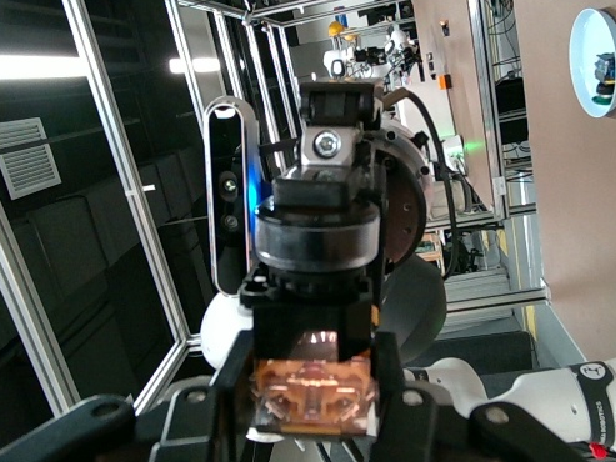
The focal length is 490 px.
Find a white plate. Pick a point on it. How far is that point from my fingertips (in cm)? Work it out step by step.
Where the fingertips would meet: at (319, 360), depth ≈ 16.4 cm
White plate: at (594, 33), depth ≈ 81.5 cm
Ahead = object depth - fingertip depth = 81.5 - 16.4 = 65.1 cm
Right of the fingertips ≈ 42.3 cm
Down from the fingertips ≈ -31.7 cm
Straight-line distance = √(ahead² + right² + down²) = √(65.1² + 42.3² + (-31.7)²) = 83.9 cm
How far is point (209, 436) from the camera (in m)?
0.099
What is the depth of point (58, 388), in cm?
112.2
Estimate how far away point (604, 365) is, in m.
0.787
